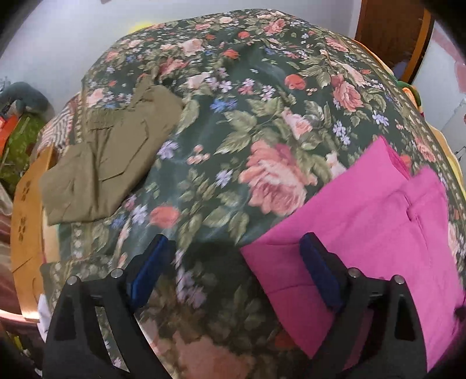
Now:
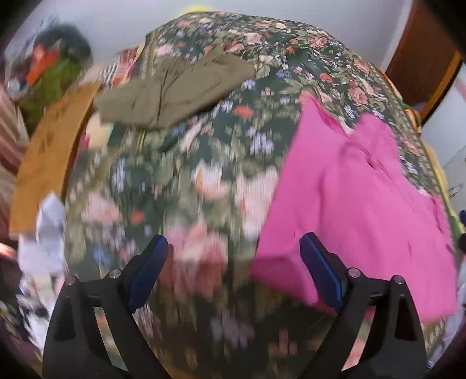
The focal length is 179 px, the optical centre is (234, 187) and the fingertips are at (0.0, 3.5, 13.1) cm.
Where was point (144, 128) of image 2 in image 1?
[87, 220]
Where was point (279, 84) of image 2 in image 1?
[216, 129]
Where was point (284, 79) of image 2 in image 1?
[224, 116]
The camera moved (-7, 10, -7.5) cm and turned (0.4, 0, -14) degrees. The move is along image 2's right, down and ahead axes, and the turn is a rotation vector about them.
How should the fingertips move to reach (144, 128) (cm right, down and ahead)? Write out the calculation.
Match in image 1: (87, 220)
Lens distortion: too large to triangulate
Estimated depth ≈ 27.6 cm
Right of the camera ≈ -16.0 cm
Down from the camera ≈ -10.6 cm
From the fingertips = (right, down, depth) − fingertips = (-16.0, -10.6, 27.6) − (0.0, 3.5, 13.1) = (-16.0, -14.1, 14.5) cm
If I closed now, would that point be between the fingertips? no
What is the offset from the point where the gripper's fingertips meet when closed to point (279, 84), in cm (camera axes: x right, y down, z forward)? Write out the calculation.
Match in image 1: (216, 129)
Lens distortion: too large to triangulate
Estimated depth ≈ 23.0 cm
Right of the camera ≈ 6.7 cm
Down from the camera ≈ -15.5 cm
From the fingertips = (right, down, depth) − fingertips = (6.7, -15.5, 23.0) − (0.0, 3.5, 13.1) = (6.7, -19.0, 9.9) cm
If I closed now, would that point be between the fingertips? no
